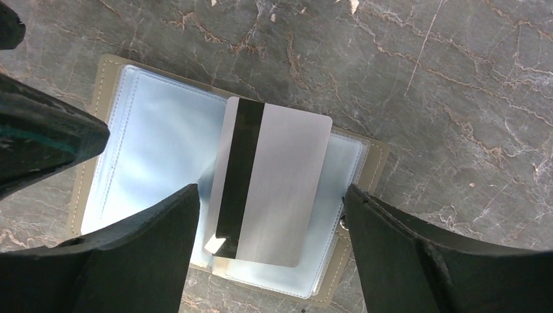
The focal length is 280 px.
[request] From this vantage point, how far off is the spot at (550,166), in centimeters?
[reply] roughly 16.3 cm
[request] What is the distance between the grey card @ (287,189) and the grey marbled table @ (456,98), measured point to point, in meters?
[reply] roughly 0.106 m
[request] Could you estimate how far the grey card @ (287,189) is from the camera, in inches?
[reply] roughly 5.8 in
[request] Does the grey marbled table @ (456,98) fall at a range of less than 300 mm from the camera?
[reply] yes
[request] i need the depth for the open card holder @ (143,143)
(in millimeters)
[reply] roughly 151 mm
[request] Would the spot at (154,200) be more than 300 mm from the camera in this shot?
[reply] no
